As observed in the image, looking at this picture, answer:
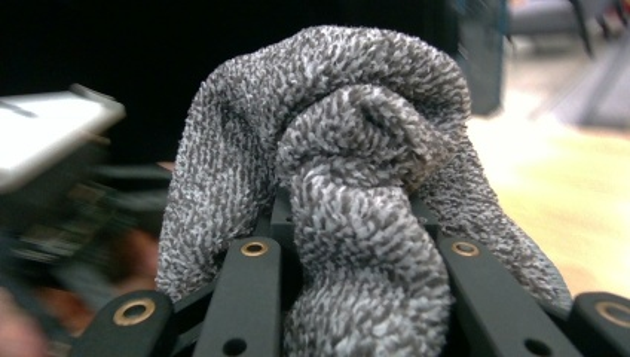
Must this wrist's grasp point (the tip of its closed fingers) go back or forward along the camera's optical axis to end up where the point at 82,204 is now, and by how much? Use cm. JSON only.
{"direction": "forward", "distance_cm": 4.4}

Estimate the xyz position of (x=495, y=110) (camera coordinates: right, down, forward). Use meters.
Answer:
(1.030, -0.389, 1.814)

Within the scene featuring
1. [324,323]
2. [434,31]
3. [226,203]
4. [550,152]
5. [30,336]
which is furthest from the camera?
[434,31]

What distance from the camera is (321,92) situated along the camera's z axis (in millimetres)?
77

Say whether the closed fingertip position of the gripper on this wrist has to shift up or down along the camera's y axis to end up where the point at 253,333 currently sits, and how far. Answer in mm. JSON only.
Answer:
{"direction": "down", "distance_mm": 17}

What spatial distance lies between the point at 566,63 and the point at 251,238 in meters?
3.174

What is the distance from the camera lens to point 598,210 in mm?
283

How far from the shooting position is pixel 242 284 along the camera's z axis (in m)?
0.063

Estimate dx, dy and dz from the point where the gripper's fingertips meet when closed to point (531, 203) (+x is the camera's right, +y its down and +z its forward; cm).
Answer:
(20.2, 1.5, 19.8)

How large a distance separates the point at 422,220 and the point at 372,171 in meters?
0.020

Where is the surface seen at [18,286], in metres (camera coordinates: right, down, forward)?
(-0.127, 0.046, 0.138)

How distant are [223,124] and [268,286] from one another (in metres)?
0.051

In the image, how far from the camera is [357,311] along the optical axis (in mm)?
62

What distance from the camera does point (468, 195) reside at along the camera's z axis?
9.9 cm

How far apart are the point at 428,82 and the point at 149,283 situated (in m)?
0.204

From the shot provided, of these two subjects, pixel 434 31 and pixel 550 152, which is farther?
pixel 434 31

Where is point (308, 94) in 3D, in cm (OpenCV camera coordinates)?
(-0.1, -2.0, 7.8)

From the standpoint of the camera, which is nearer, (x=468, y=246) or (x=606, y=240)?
(x=468, y=246)

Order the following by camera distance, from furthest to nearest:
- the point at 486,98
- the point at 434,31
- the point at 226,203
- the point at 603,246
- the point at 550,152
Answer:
1. the point at 486,98
2. the point at 434,31
3. the point at 550,152
4. the point at 603,246
5. the point at 226,203

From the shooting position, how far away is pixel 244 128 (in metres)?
0.093

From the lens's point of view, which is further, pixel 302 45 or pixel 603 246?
pixel 603 246

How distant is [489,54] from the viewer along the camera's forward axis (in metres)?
1.617

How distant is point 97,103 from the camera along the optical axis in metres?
0.142

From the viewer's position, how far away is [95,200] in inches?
6.32

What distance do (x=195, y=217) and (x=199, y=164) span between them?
0.61 inches

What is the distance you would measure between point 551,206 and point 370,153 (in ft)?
1.018

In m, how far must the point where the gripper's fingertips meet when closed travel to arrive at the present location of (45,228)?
0.132
